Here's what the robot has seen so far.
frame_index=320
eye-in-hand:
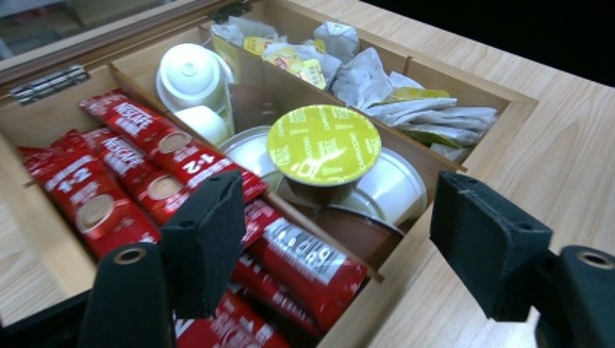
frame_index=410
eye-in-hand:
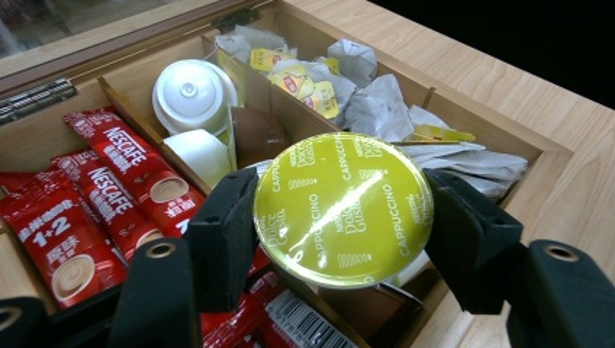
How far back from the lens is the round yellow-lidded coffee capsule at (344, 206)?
It's about 79 mm away.
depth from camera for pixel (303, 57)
About 244 mm from the camera.
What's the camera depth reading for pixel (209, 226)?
Close to 66 mm.
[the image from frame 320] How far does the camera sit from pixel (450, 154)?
Close to 173 mm.
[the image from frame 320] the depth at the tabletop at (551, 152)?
Looks like 257 mm.
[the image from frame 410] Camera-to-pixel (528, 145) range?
Depth: 166 mm.
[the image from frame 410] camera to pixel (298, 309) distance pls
Its depth is about 111 mm.
